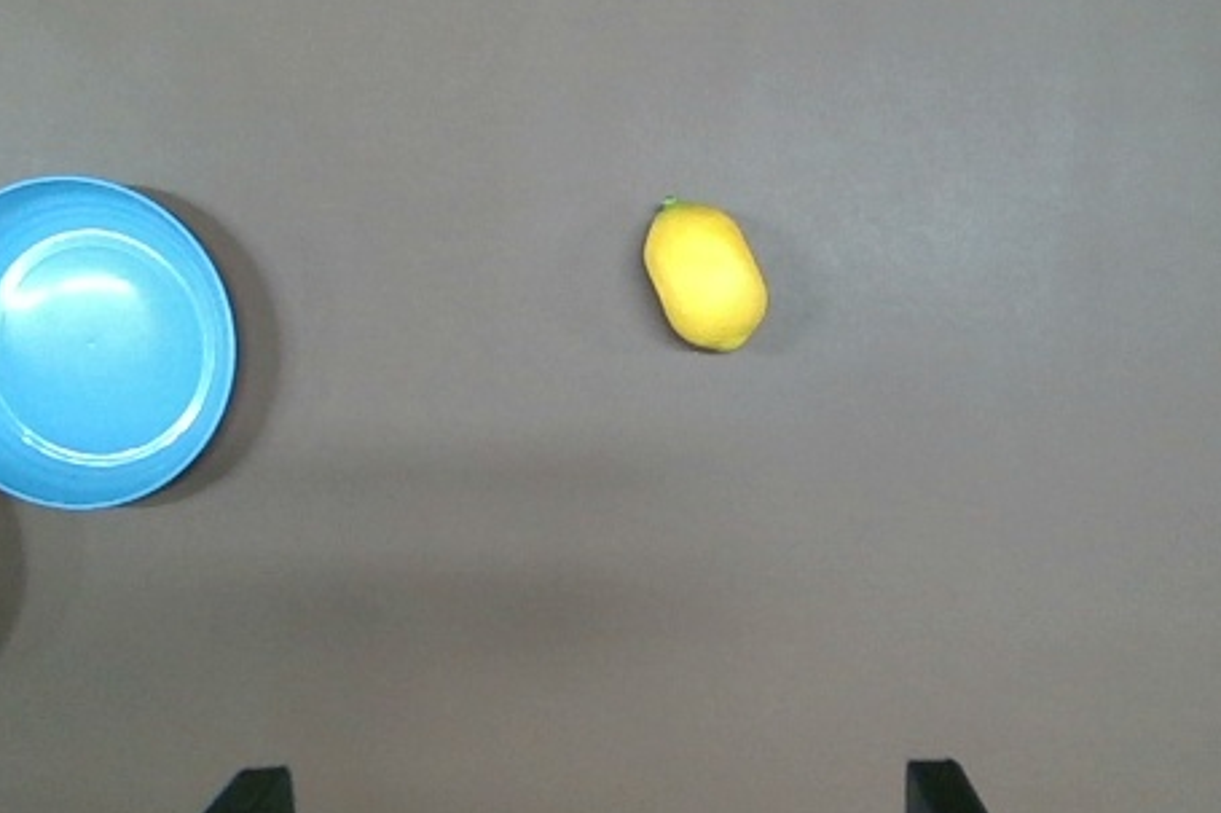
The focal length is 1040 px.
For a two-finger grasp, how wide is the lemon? 0.057 meters
